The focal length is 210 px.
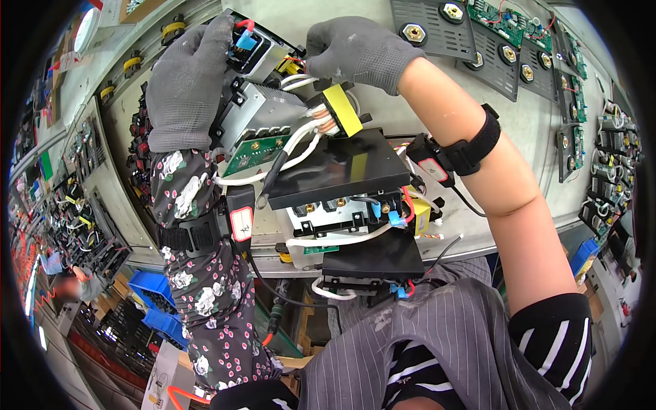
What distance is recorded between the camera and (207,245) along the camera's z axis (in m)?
0.166

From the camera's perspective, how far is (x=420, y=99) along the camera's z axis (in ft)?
0.489

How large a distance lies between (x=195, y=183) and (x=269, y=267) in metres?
0.378

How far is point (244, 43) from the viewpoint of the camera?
10.6 cm

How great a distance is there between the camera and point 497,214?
0.181 meters

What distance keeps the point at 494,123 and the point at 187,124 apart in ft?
0.868

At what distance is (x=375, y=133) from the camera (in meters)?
0.280

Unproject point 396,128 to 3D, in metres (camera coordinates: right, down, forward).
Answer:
(0.099, -0.122, 0.282)

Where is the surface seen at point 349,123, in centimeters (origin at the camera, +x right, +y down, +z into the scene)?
(2.3, -10.2, 23.0)

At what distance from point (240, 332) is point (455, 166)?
270mm

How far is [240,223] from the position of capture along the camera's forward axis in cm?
19.7

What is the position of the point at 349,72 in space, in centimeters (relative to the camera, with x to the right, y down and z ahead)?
(1.8, -12.3, 15.6)

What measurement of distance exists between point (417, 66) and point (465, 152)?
0.089 meters

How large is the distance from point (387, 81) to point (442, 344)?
24.5 cm

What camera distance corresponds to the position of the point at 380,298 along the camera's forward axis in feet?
1.199

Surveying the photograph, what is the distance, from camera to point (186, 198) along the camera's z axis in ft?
0.458

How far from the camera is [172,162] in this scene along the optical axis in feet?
0.404

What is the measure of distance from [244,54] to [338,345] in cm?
31.5
